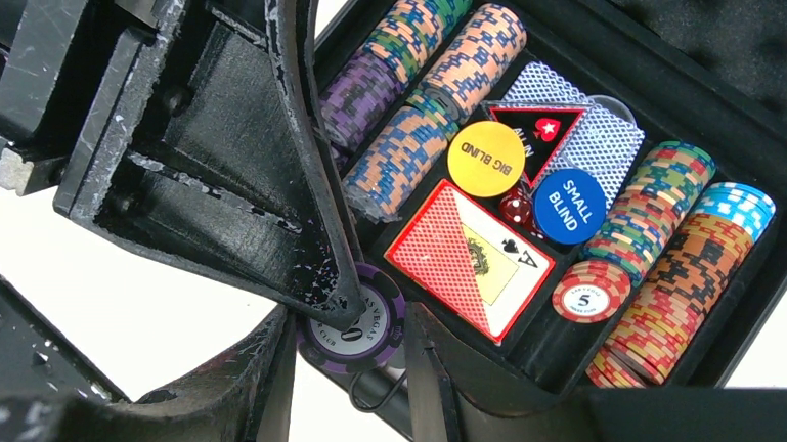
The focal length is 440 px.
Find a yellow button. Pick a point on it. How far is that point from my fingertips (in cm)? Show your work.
Where the fingertips would meet: at (356, 309), depth ~ 14.9 cm
Yellow button: at (486, 150), depth ~ 28.0 cm
Ahead = object depth - fingertip depth = 28.0 - 14.9 = 13.1 cm
Right of the fingertips ~ 7.9 cm
Down from the fingertips ~ -8.2 cm
Total distance = sqrt(ahead**2 + right**2 + down**2) = sqrt(13.1**2 + 7.9**2 + (-8.2)**2) = 17.4 cm
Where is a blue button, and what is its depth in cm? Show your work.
Location: (570, 196)
Opposite edges: (570, 169), (570, 244)
Size in pixels = 244 - 169 = 75 px
Real size ~ 4.8 cm
Depth = focal length * real size / size in pixels = 440 * 4.8 / 75 = 28.2 cm
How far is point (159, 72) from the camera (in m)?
0.094
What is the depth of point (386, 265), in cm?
28.1
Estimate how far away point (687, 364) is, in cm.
27.1
